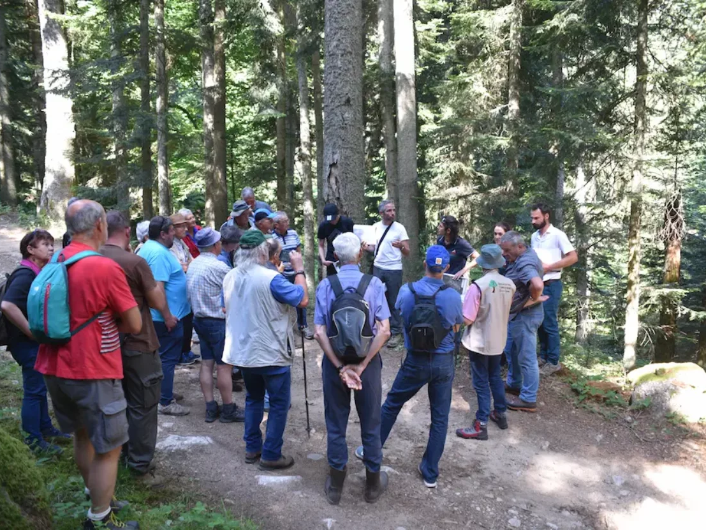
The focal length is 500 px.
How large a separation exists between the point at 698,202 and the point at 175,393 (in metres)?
17.2

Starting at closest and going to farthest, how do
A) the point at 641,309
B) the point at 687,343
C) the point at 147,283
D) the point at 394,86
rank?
the point at 147,283 → the point at 641,309 → the point at 394,86 → the point at 687,343

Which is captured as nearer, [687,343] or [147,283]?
[147,283]

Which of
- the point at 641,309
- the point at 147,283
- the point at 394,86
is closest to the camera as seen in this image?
the point at 147,283

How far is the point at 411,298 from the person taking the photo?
450 centimetres

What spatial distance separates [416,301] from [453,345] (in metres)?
0.52

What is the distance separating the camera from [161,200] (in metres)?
14.4

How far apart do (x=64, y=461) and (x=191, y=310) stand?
2091mm

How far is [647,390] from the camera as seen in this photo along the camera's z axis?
6744mm

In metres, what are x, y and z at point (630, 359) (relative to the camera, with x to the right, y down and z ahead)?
(5.11, 1.73, 9.32)

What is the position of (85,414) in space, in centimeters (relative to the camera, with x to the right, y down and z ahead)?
(-162, 90, 304)

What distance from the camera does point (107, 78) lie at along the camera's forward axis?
15.5 metres

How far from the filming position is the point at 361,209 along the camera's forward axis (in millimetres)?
8447

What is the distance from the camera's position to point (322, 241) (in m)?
7.95

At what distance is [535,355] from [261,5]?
10.9 meters

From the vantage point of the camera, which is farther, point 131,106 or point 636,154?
point 131,106

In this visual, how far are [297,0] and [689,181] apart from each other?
10706 mm

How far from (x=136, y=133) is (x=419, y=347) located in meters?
12.0

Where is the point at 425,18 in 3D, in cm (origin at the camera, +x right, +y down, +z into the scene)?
(226, -774, 1586)

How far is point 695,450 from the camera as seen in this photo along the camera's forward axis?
19.4 ft

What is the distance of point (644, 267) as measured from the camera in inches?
628

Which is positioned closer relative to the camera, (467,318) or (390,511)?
(390,511)

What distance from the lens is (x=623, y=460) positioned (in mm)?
5647
